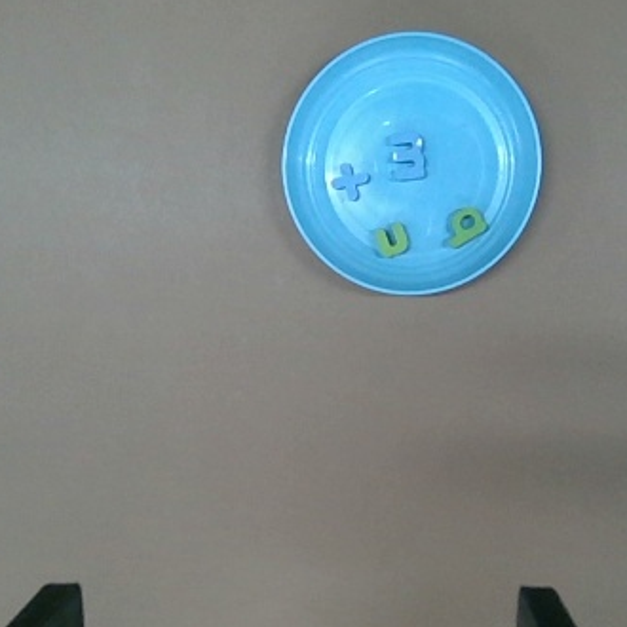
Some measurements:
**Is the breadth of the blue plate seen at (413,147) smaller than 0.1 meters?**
no

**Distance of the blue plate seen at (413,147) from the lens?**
58 centimeters from the camera.

